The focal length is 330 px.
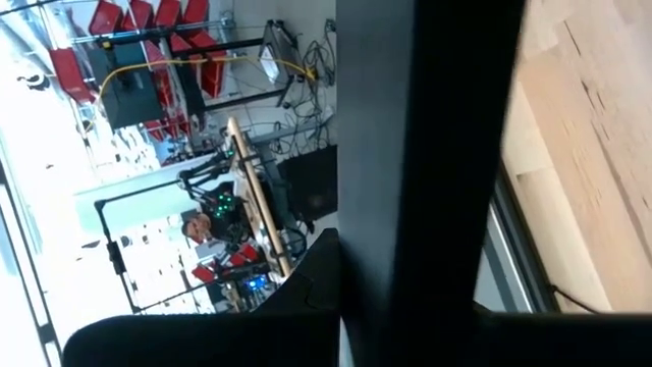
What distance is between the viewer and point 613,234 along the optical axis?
0.949 ft

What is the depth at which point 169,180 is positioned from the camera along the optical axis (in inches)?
116.23

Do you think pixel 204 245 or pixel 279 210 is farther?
pixel 204 245

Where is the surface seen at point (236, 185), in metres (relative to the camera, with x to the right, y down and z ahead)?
(-0.725, -0.016, 2.607)

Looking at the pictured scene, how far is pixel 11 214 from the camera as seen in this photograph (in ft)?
8.760

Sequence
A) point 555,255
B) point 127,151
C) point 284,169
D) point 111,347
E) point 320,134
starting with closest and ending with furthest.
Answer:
point 111,347 < point 555,255 < point 284,169 < point 320,134 < point 127,151

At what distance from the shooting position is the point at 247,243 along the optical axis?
2756mm

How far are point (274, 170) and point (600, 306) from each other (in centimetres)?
227.7

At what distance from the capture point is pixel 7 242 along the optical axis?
8.445ft

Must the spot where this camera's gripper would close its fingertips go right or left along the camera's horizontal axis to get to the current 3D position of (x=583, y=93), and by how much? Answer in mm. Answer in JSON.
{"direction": "right", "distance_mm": 206}

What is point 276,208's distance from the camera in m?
2.481

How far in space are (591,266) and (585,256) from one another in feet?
0.034

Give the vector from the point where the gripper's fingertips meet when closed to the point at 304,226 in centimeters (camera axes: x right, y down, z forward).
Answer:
(-20.2, 29.2, 247.8)

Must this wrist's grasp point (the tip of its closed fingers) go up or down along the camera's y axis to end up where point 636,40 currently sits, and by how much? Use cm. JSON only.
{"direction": "up", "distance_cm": 12.6}

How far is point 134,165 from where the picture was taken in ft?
10.446

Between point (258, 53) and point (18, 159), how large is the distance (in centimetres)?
230.4

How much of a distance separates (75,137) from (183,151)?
944mm

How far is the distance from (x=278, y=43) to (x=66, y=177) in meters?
2.263

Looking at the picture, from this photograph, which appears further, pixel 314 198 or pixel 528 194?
pixel 314 198

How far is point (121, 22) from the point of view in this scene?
3.366 meters

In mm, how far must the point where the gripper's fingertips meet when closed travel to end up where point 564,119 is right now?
288

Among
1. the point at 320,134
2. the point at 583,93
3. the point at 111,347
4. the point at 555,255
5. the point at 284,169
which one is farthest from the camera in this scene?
the point at 320,134

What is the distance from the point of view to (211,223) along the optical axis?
2754 millimetres

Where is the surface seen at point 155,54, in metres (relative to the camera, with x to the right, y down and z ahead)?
(-1.291, -0.987, 2.438)

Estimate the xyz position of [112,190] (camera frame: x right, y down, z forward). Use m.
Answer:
(-1.968, 0.028, 2.980)

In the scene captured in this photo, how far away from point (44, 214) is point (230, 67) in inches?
89.37

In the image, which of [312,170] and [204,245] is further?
[204,245]
